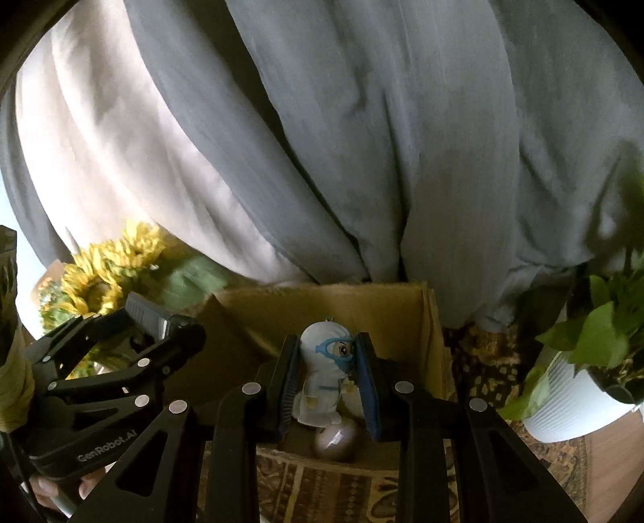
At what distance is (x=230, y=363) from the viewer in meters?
0.276

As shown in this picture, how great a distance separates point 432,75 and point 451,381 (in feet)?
0.586

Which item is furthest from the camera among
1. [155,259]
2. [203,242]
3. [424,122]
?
[203,242]

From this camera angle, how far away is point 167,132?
0.233 meters

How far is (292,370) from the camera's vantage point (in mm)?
93

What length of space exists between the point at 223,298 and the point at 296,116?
0.658ft

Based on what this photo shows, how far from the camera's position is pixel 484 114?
0.320 ft

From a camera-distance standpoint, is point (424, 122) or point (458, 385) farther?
point (458, 385)

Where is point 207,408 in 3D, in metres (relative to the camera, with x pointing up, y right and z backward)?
(-0.044, -0.040, -0.068)

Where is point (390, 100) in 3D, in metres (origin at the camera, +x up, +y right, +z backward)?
(0.139, 0.051, -0.156)

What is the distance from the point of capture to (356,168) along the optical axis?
7.39 inches

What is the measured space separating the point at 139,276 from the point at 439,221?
31.5 cm

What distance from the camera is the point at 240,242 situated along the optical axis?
325mm

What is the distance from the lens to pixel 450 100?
97mm

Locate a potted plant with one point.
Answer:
(583, 361)

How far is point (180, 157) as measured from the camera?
25.4 centimetres

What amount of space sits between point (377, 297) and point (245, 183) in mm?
153

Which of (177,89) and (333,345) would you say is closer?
(333,345)
